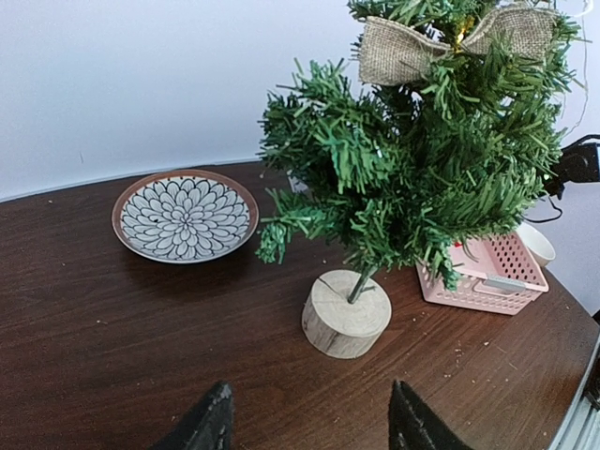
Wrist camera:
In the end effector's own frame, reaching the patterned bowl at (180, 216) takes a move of 19.3cm left, 6.8cm down and 34.5cm forward.
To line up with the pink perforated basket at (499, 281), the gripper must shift right.
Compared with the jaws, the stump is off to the right.
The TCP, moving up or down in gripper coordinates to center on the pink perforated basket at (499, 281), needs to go 12.8cm down.
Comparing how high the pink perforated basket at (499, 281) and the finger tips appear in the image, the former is higher.
